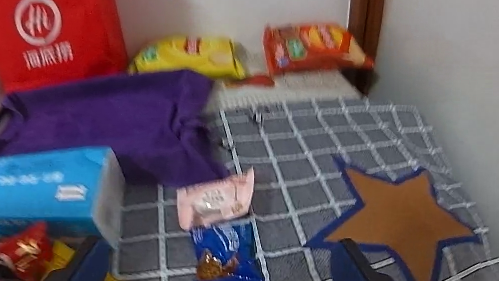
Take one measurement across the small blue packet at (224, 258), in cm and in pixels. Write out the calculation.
Real span ≈ 4.9 cm
Edge pixels: (197, 262), (256, 255)
Span in pixels = √((256 - 197)² + (262 - 255)²) = 59 px
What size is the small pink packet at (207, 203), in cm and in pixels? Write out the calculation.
Real span ≈ 7.2 cm
Edge pixels: (177, 212), (253, 191)
Span in pixels = √((253 - 177)² + (212 - 191)²) = 79 px
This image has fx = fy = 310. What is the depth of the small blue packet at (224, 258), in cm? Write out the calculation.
Distance = focal length · real span / span in pixels = 310 · 4.9 / 59 = 25.7 cm
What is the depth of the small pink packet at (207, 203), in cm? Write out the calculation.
Distance = focal length · real span / span in pixels = 310 · 7.2 / 79 = 28.3 cm
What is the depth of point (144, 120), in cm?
40.9
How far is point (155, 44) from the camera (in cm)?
51.4
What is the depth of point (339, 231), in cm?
25.8
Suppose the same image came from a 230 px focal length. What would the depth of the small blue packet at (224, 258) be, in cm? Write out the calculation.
Distance = focal length · real span / span in pixels = 230 · 4.9 / 59 = 19.1 cm
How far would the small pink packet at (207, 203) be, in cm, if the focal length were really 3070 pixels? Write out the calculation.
Distance = focal length · real span / span in pixels = 3070 · 7.2 / 79 = 279.8 cm
